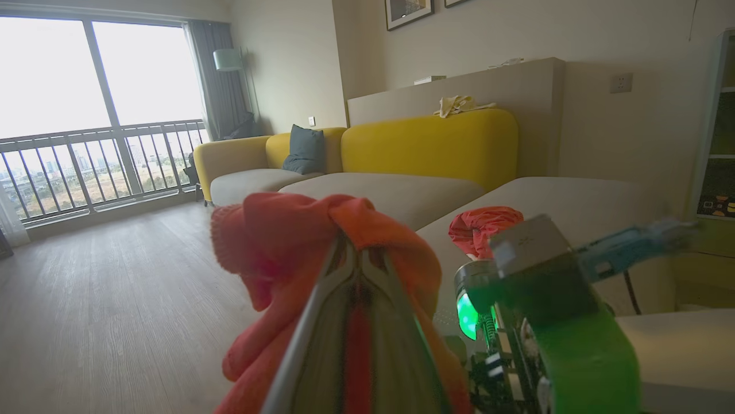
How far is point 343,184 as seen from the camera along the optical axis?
1.515m

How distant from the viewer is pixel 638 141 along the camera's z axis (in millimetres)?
1350

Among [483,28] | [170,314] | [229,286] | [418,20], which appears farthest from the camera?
[418,20]

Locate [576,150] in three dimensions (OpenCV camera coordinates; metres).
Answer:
(1.174, -0.267, 1.548)

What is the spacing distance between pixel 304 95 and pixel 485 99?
5.889 feet

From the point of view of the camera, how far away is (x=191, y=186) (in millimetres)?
3343

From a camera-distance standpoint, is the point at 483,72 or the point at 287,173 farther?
the point at 287,173

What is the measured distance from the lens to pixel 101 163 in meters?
2.783

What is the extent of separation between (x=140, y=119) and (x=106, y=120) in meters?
0.293

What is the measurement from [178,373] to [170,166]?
10.005 feet

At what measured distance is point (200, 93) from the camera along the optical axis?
10.808 feet

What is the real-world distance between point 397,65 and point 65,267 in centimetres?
273.0

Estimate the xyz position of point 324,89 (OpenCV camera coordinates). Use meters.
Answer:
(-0.377, -0.974, 2.527)

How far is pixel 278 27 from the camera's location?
276.3 centimetres

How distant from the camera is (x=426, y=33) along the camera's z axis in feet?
6.574

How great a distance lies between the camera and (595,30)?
136.1 cm

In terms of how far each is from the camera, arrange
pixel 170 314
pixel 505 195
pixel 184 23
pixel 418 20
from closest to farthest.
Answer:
pixel 505 195 < pixel 170 314 < pixel 418 20 < pixel 184 23

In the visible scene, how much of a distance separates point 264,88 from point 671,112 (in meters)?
3.350

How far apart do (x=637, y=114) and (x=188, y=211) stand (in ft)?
11.614

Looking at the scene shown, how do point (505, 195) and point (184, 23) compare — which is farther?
point (184, 23)

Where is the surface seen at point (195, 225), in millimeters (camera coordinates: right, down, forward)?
(-1423, 219, 2337)

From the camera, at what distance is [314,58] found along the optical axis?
8.196 ft

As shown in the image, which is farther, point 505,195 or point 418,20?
point 418,20
